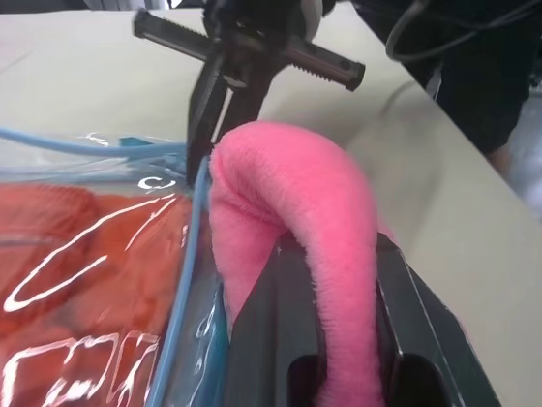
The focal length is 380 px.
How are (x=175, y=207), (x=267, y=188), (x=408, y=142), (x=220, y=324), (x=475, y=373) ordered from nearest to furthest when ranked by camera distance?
(x=475, y=373), (x=267, y=188), (x=220, y=324), (x=175, y=207), (x=408, y=142)

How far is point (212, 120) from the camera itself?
0.567 feet

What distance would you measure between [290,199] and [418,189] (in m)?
0.175

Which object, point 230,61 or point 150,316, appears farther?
point 230,61

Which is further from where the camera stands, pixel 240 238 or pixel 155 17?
pixel 155 17

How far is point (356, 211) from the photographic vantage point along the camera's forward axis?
2.71 inches

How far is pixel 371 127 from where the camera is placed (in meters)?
0.290

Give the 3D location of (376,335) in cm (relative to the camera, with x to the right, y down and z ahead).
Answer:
(1.7, 2.1, 5.9)

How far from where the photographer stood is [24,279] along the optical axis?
0.422 feet

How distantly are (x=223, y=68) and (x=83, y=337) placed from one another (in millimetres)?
121

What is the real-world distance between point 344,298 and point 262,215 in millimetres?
33

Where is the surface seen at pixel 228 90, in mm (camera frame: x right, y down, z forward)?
(-20, -53, 180)

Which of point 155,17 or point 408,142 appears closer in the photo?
point 155,17

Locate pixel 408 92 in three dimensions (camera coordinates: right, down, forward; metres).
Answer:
(0.124, -0.100, 0.340)

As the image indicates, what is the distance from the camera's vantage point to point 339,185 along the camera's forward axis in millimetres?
72

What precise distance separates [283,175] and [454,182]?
19.0 centimetres

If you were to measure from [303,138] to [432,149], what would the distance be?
0.681 feet

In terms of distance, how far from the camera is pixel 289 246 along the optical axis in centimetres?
6.9

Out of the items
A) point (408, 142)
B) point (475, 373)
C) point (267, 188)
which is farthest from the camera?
point (408, 142)

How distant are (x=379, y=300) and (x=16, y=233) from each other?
0.138 metres

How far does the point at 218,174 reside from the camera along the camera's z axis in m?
0.098

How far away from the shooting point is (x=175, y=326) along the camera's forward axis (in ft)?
0.366

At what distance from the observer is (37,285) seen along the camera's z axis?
0.420 feet
